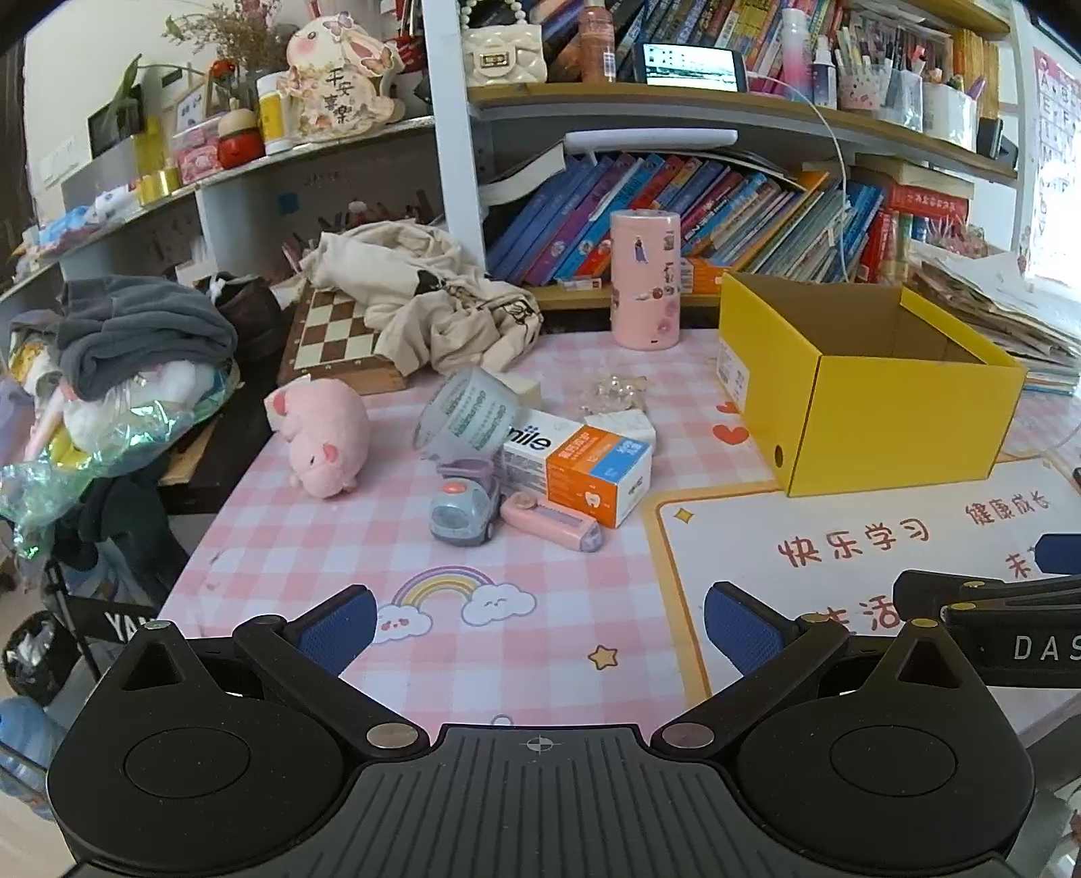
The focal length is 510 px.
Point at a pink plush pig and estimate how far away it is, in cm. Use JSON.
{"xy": [324, 436], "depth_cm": 37.2}
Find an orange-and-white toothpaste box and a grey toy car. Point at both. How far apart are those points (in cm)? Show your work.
Orange-and-white toothpaste box: pixel (580, 467), depth ≈ 33.8 cm
Grey toy car: pixel (465, 510), depth ≈ 32.3 cm
Difference across the image ≈ 8.0 cm
Depth difference = 33.8 - 32.3 = 1.5 cm
Straight-line distance = sqrt(difference across the image^2 + depth difference^2) = sqrt(8.0^2 + 1.5^2) = 8.1 cm
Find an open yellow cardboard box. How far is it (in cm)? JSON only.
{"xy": [871, 398], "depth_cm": 30.1}
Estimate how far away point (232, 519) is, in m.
0.378
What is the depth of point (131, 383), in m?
0.372
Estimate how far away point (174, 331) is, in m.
0.411
